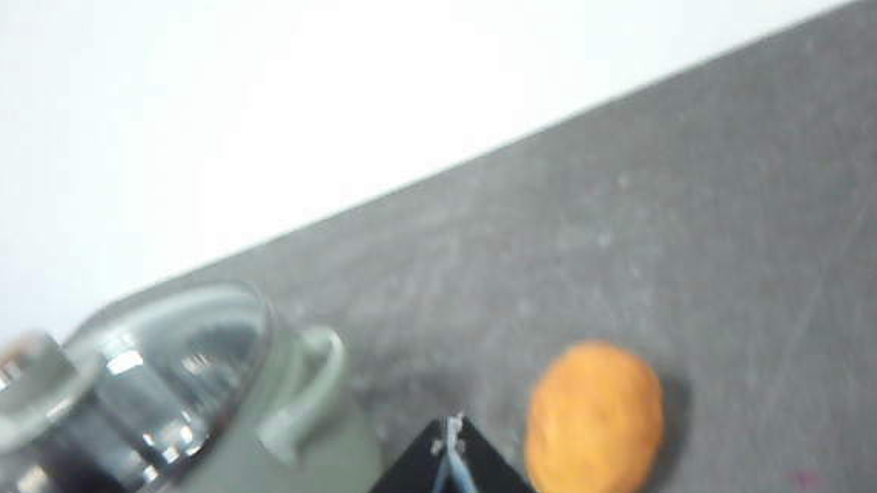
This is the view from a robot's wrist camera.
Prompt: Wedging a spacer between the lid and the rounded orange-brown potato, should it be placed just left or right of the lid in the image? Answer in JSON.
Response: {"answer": "right"}

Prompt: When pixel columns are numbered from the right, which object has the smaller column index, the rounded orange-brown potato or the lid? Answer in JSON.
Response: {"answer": "the rounded orange-brown potato"}

